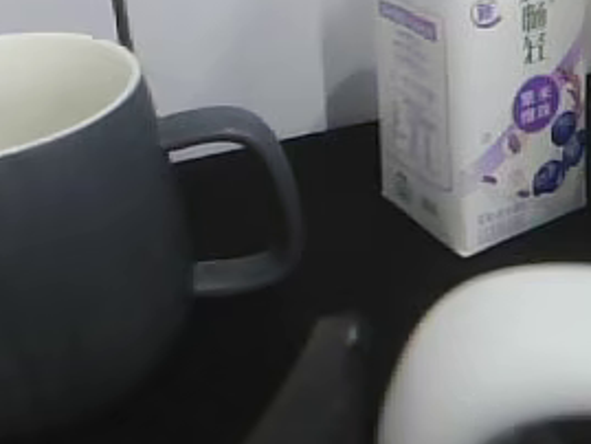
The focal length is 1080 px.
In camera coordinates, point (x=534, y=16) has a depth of 32.2 cm.
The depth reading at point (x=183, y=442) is 28.5 cm.
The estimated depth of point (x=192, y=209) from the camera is 38.8 cm.
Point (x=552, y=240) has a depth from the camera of 35.1 cm.
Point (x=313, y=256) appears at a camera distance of 35.5 cm.
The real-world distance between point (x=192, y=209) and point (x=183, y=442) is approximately 11.9 cm.
